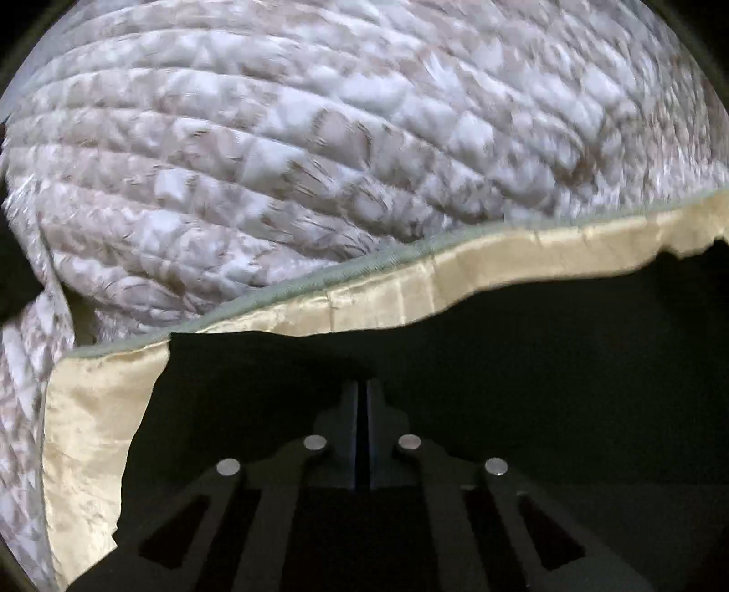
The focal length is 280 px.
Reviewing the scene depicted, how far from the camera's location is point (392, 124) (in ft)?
0.41

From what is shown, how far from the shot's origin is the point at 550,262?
0.369ft

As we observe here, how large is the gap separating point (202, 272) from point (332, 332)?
0.349 feet

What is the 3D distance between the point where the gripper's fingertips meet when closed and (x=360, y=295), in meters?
0.04

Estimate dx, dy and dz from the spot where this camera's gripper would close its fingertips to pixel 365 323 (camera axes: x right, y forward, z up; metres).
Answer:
(0.003, 0.003, 0.030)

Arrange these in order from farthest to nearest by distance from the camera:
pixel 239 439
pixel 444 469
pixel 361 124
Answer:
1. pixel 361 124
2. pixel 239 439
3. pixel 444 469

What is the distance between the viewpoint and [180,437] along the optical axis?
0.10 metres

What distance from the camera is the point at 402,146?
0.13 meters

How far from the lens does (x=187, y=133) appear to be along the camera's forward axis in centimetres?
12.0

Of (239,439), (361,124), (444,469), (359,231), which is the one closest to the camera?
(444,469)

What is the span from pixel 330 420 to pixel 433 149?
144mm

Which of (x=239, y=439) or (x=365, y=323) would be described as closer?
(x=239, y=439)

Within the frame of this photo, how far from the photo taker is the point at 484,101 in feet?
0.38

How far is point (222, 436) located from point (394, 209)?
14.9cm

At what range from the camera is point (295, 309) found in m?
0.15

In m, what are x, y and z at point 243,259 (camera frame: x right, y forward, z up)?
(-0.075, 0.169, 0.034)

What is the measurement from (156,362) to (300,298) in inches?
4.45

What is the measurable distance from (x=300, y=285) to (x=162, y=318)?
12.9 centimetres

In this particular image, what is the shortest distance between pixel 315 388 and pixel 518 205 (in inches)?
6.35

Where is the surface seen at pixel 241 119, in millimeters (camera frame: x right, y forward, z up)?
(-67, 120, 109)

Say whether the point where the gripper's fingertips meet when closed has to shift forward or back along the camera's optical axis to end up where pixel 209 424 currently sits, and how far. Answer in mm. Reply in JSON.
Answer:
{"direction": "back", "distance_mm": 25}

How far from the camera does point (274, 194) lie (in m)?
0.15

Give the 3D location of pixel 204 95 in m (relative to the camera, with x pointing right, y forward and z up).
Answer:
(-0.092, 0.109, 0.129)

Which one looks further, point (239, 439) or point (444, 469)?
point (239, 439)

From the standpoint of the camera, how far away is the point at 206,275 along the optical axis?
17.0 centimetres

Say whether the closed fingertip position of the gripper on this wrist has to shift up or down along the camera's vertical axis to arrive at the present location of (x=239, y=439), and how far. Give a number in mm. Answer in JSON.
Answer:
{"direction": "down", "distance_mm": 19}

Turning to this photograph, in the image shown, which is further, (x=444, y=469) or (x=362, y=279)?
(x=362, y=279)
